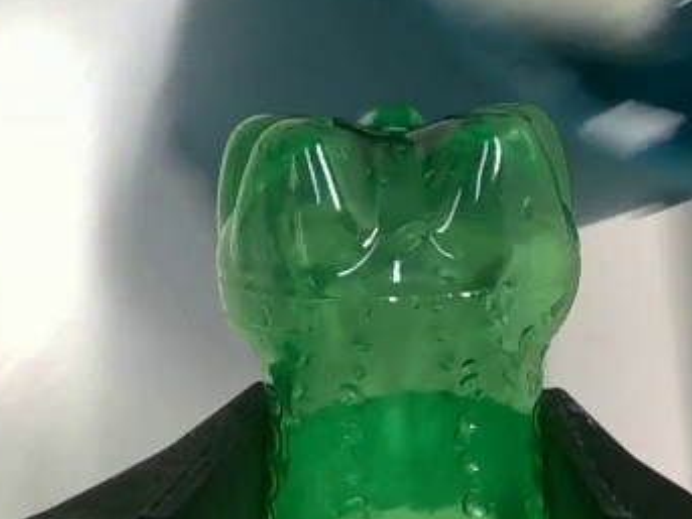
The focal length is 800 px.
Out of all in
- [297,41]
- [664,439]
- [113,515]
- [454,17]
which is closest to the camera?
[113,515]

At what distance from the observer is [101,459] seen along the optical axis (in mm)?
390

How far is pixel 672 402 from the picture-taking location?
0.554 metres

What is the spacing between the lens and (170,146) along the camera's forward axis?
442 mm

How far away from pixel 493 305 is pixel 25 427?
0.324 meters

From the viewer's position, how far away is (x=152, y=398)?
407mm

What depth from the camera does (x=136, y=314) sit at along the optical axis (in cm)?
41.4

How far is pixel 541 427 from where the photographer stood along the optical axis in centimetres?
11.6

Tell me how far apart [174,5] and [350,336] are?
392 millimetres

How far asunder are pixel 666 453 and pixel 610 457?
1.624ft

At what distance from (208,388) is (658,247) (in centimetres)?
35.7

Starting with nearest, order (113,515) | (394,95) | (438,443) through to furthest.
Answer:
(113,515) → (438,443) → (394,95)

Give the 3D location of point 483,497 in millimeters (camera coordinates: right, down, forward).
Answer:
(19, 32, 105)

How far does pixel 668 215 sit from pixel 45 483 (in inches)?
18.34

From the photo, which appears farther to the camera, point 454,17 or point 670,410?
point 670,410

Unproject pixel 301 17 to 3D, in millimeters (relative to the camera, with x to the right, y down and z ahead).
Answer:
(-13, -76, 257)

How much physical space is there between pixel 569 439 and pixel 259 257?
5.1 centimetres

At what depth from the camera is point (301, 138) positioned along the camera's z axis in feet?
0.379

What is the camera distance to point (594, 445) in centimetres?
10.3

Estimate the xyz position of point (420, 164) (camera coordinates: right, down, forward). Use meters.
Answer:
(0.011, -0.014, 0.117)

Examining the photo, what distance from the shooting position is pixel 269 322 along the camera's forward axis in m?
0.118

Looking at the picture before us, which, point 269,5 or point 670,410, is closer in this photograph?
point 269,5

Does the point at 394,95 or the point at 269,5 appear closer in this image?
the point at 394,95
